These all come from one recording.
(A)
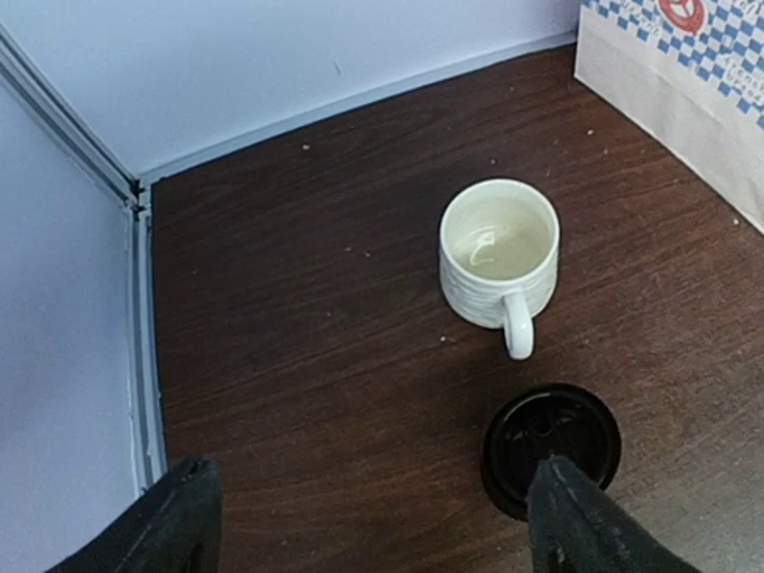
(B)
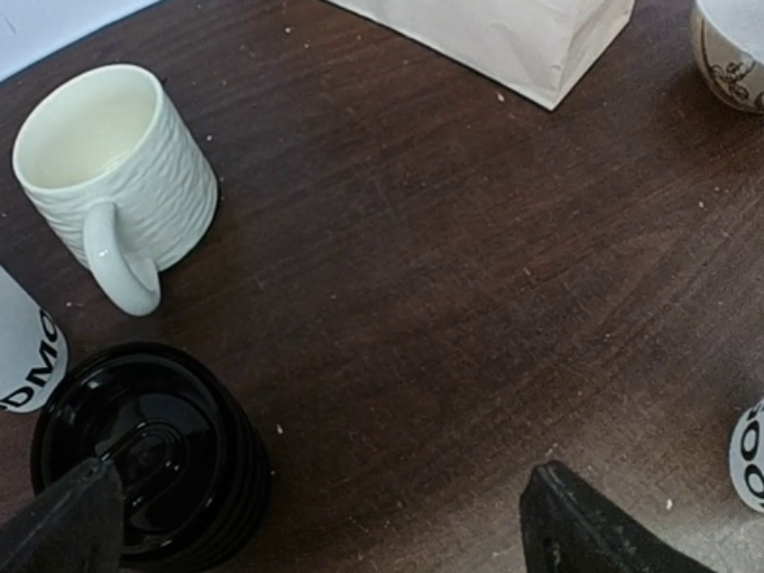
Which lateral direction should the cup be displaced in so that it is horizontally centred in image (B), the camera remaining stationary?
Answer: right
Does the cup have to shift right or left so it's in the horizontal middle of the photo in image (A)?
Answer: left
